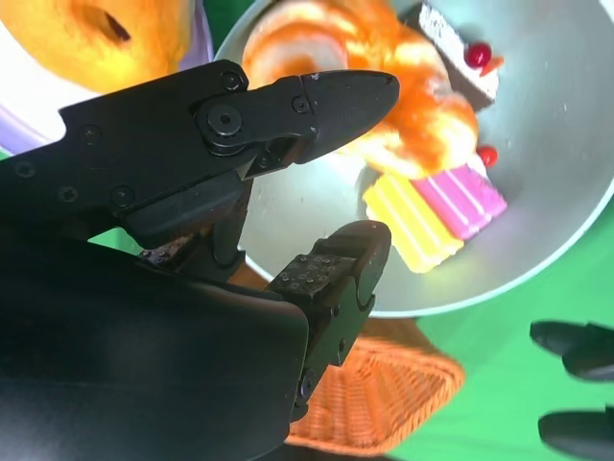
How far off is the spot at pixel (515,258) from whoever took this picture? Tell me briefly.
Around 23 centimeters.
So which is further, the spot at pixel (517,406) or the spot at pixel (481,22)? Answer in a sentence.
The spot at pixel (517,406) is more distant.
Which is nearest the camera out of the spot at pixel (113,38) and the spot at pixel (592,275)? Tell me briefly.
The spot at pixel (113,38), it seems.
What is the direct line distance between the spot at pixel (481,22) and the spot at pixel (538,147)? Answer in a sentence.
The distance is about 8 centimeters.
